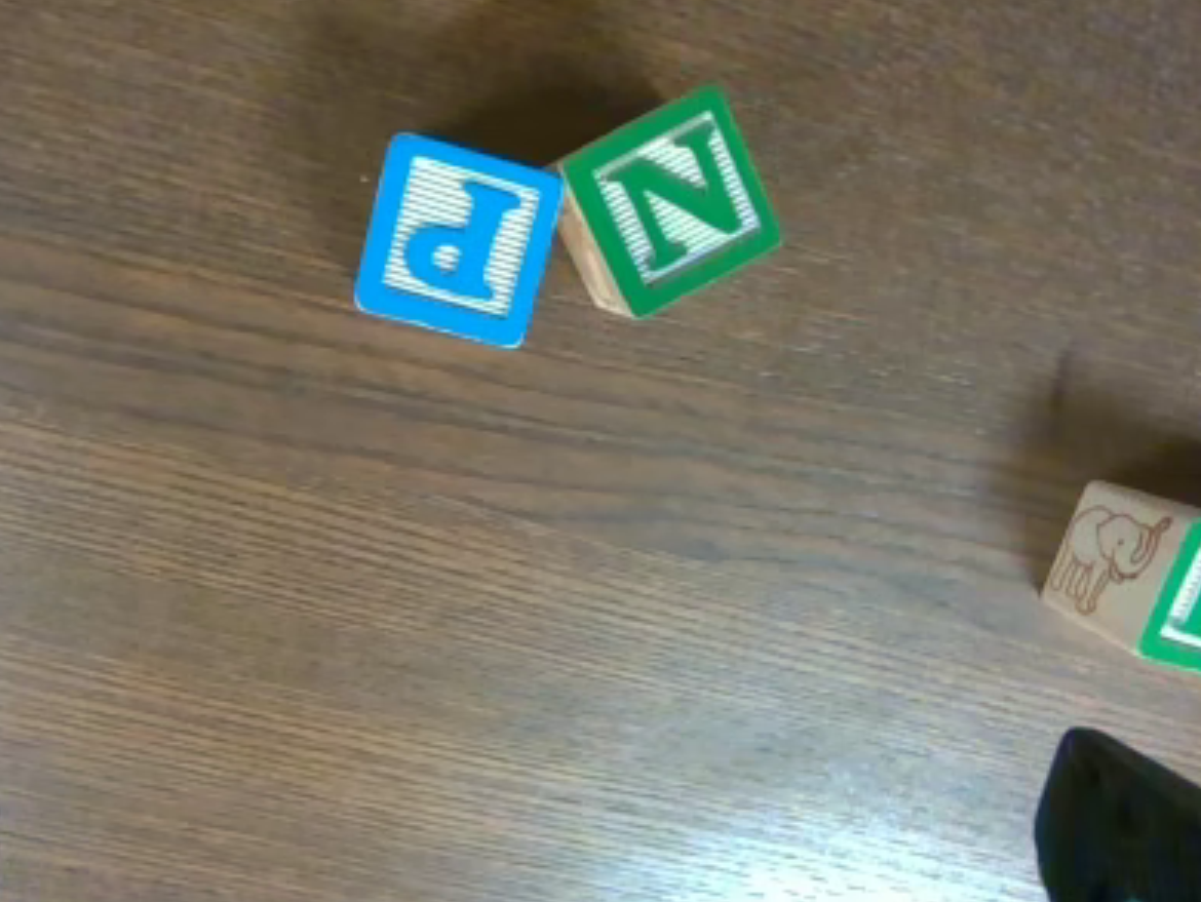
What would you say the width of the blue-faced cube at pixel (466, 207) is in mm? -> about 29 mm
